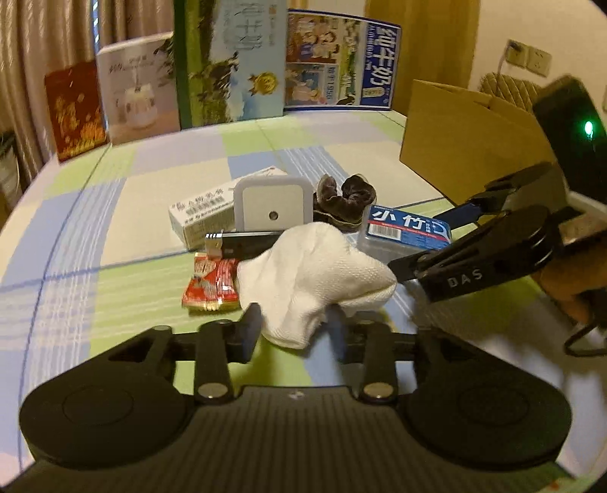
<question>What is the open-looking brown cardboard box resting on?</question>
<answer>It is resting on the table covered with a checked cloth.</answer>
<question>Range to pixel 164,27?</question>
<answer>The depth is 924 mm.</answer>
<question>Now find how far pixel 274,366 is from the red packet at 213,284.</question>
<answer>Around 73 mm, point to point.</answer>
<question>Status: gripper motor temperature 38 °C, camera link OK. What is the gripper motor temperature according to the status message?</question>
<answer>The gripper motor temperature is 38 °C.</answer>
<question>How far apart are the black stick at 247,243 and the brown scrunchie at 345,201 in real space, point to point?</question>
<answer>Roughly 99 mm.</answer>
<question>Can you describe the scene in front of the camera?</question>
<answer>A table with a checked cloth in pale blue, green and white holds a small pile of items, including a crumpled white cloth, a small red packet and a dark scrunchie. Several cartons and boxes stand around the back of the table. One black gripper is at the bottom of the view, and another device marked DAS reaches in from the right.</answer>
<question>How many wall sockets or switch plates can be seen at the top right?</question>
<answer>Two</answer>
